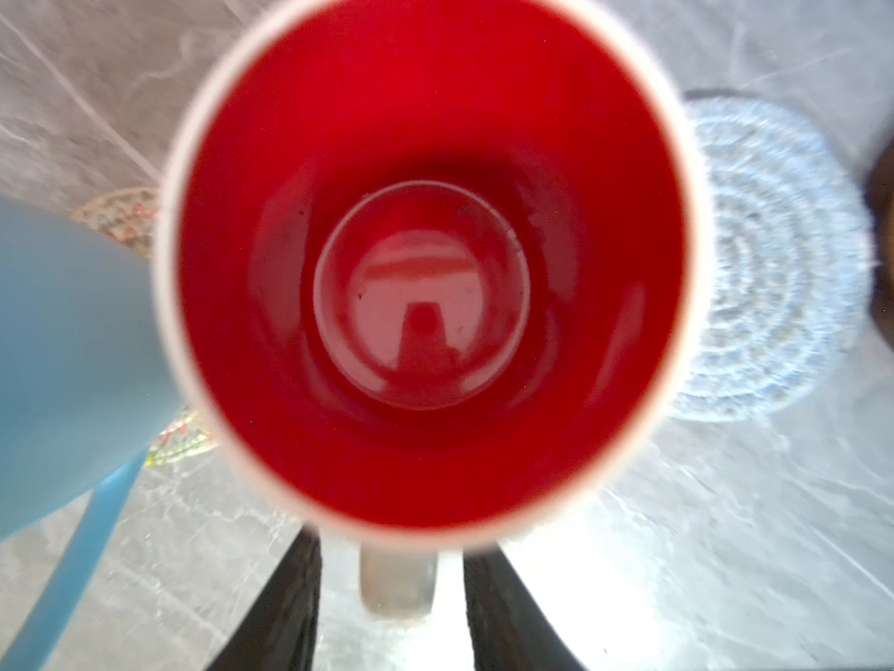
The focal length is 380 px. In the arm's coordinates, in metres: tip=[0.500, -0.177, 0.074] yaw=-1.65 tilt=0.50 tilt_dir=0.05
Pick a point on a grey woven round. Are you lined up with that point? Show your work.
Grey woven round: at (792, 215)
Where the gripper would land: (400, 470)
Offset right in the picture ≈ 0.140 m
Offset up in the picture ≈ 0.089 m
Picture right, in the arm's axes = (cos(yaw), sin(yaw)) = (cos(-1.65), sin(-1.65)) = (-0.079, -0.997)
Picture up, in the arm's axes = (-sin(yaw), cos(yaw)) = (0.997, -0.079)
Move = offset right × picture right + offset up × picture up = 0.140 × (-0.079, -0.997) + 0.089 × (0.997, -0.079) = (0.078, -0.147) m
New position = tip + move = (0.500, -0.177) + (0.078, -0.147) = (0.578, -0.324) m
Distance to move = √(0.078² + (-0.147)²) = 0.166 m
Lined up (within 0.02 m)? 0.166 ≥ 0.02, so no
